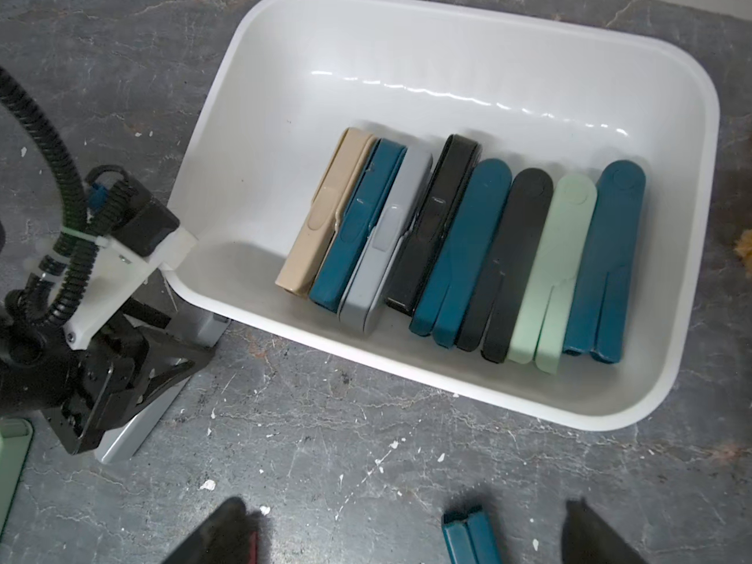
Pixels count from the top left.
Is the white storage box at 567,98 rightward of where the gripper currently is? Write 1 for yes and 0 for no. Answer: 1
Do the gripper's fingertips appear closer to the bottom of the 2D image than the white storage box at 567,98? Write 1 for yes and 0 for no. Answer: 1.
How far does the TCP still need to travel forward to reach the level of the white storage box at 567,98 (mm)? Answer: Still 278mm.
